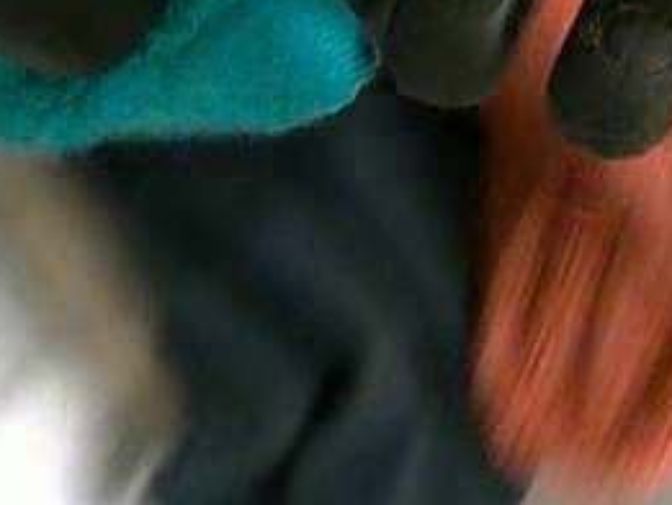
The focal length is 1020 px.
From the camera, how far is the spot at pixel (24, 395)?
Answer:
25 cm.
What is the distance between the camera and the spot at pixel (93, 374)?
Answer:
26 cm.
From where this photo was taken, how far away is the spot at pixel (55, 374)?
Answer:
25 cm.
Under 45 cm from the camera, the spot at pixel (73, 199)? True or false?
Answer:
True.
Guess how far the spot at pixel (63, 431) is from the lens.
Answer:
25 cm.
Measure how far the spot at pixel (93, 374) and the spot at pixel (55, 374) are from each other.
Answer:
1 cm.
